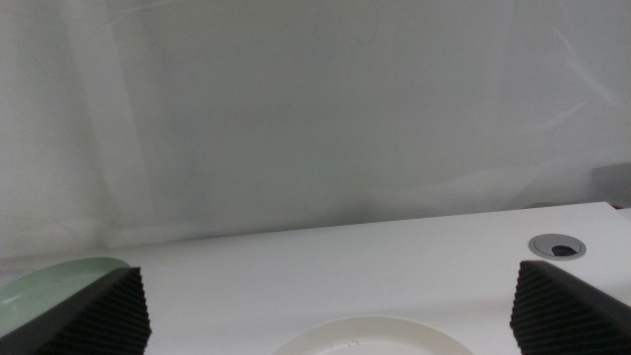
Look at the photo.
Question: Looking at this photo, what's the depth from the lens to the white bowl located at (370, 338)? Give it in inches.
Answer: Roughly 15 inches

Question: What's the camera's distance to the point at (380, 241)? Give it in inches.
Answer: Roughly 22 inches

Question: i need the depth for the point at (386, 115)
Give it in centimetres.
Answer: Roughly 59 centimetres

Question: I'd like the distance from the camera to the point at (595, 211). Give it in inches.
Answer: Roughly 22 inches

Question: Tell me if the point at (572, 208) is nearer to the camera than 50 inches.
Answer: Yes

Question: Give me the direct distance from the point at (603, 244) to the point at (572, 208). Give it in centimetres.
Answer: Roughly 10 centimetres

